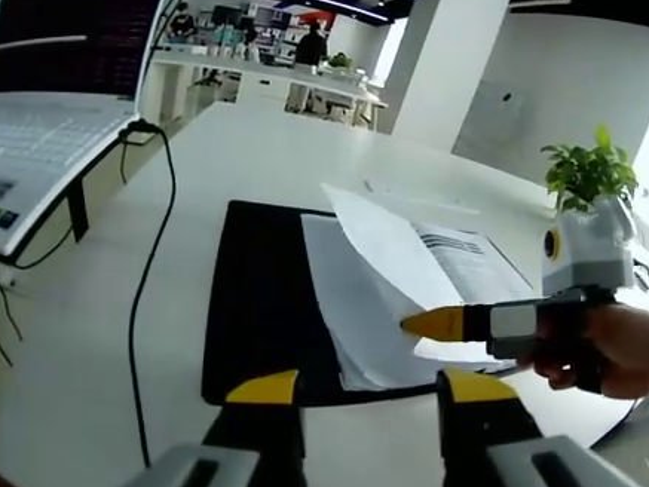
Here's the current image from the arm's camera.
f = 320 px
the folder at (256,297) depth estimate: 31 centimeters.
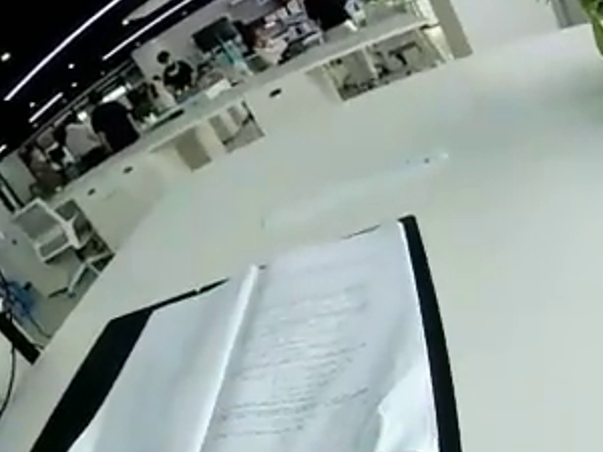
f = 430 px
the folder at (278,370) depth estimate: 35 centimeters.
